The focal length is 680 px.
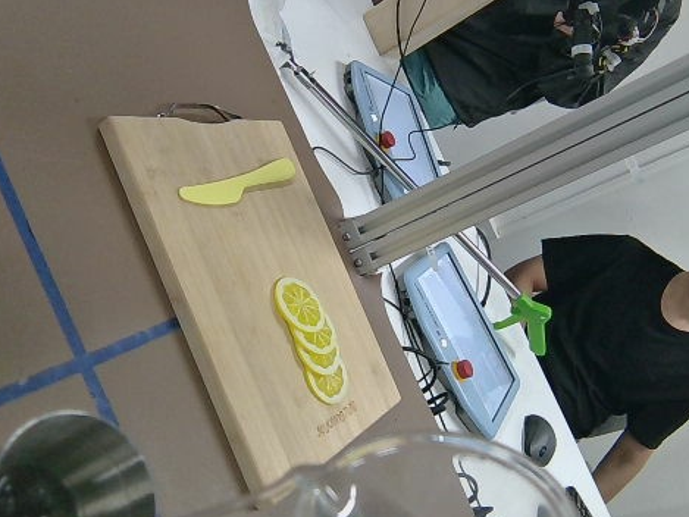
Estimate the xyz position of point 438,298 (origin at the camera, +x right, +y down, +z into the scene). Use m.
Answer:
(0.154, 0.066, 1.104)

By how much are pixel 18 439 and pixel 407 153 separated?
1.090m

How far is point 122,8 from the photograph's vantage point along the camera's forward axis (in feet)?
2.067

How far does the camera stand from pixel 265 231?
645 millimetres

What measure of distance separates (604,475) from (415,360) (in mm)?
982

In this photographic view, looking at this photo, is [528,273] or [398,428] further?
[528,273]

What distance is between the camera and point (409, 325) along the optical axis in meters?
1.035

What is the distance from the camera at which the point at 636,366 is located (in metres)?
1.618

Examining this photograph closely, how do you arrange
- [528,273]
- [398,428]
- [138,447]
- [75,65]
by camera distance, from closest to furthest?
[138,447] < [75,65] < [398,428] < [528,273]

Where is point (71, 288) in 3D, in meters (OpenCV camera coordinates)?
(-0.188, 0.021, 0.475)

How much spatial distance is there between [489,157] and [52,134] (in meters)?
0.400

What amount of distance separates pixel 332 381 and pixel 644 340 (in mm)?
1219

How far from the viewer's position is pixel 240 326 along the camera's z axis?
568 mm

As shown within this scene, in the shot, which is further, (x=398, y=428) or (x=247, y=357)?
(x=398, y=428)

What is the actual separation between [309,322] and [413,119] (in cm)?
78.1

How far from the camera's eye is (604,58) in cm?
125.3

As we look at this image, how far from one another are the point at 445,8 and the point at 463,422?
0.783 meters

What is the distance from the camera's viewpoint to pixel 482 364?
45.10 inches

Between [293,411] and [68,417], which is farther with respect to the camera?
[293,411]

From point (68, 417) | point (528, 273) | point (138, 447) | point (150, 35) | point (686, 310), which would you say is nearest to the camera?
point (68, 417)

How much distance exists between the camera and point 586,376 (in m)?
1.678

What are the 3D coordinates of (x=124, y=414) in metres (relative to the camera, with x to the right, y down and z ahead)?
(-0.150, 0.107, 0.469)

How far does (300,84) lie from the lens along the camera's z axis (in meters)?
1.055
